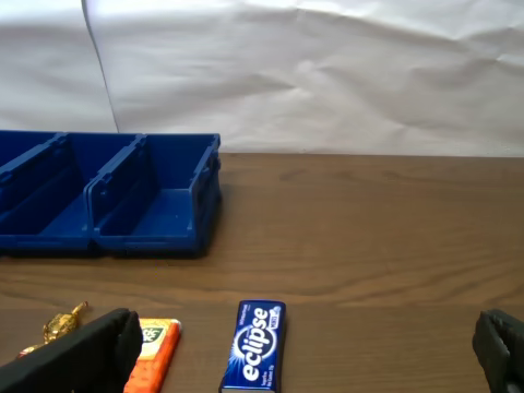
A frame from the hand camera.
| the blue pack located at (x=252, y=374) forward distance from tips along the gripper's axis | 83 mm |
| Up/down (gripper camera) from the tool axis to the gold candy | down |
| vertical aim offset for the blue pack located at (x=252, y=374), gripper frame | down 145 mm |
| distance, fingertips to the blue tray located at (x=155, y=195) | 431 mm |
